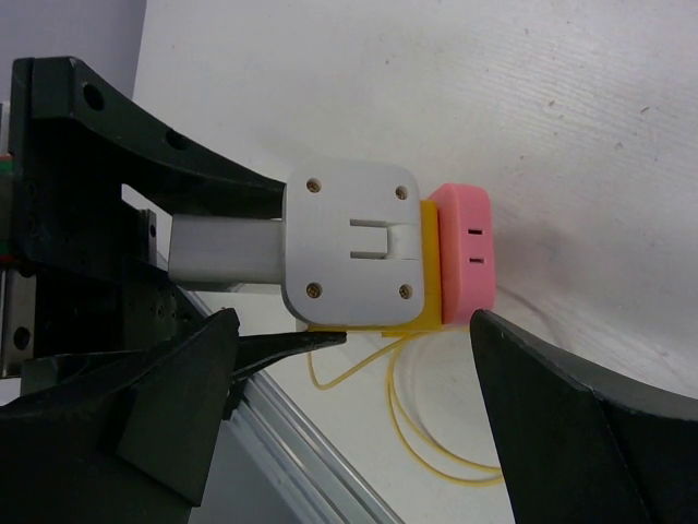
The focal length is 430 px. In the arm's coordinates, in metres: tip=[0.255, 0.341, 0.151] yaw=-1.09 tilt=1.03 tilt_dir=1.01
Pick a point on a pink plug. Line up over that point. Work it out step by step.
Pink plug: pixel (466, 240)
Spot straight below the gripper: (382, 315)
Offset right in the image ≈ 0.014 m
Offset up in the image ≈ 0.029 m
Image right, in the arm's axes = (cos(yaw), sin(yaw)) = (cos(-1.09), sin(-1.09)) = (0.462, -0.887)
Image up, in the arm's axes = (-sin(yaw), cos(yaw)) = (0.887, 0.462)
Move = offset right × image right + offset up × image up = 0.014 × (0.462, -0.887) + 0.029 × (0.887, 0.462) = (0.032, 0.001) m
Target = tip + move = (0.255, 0.341) + (0.032, 0.001) = (0.287, 0.342) m
Distance to move = √(0.032² + 0.001²) = 0.032 m
Lined up already (within 0.02 m)? 0.032 ≥ 0.02, so no
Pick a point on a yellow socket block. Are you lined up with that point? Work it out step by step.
Yellow socket block: pixel (428, 321)
Spot straight below the gripper: (382, 315)
Offset right in the image ≈ 0.002 m
Offset up in the image ≈ -0.005 m
Image right, in the arm's axes = (cos(yaw), sin(yaw)) = (cos(-1.09), sin(-1.09)) = (0.462, -0.887)
Image up, in the arm's axes = (-sin(yaw), cos(yaw)) = (0.887, 0.462)
Move = offset right × image right + offset up × image up = 0.002 × (0.462, -0.887) + (-0.005) × (0.887, 0.462) = (-0.004, -0.004) m
Target = tip + move = (0.255, 0.341) + (-0.004, -0.004) = (0.251, 0.337) m
Distance to move = √((-0.004)² + (-0.004)²) = 0.006 m
Lined up (within 0.02 m)? 0.006 < 0.02, so yes
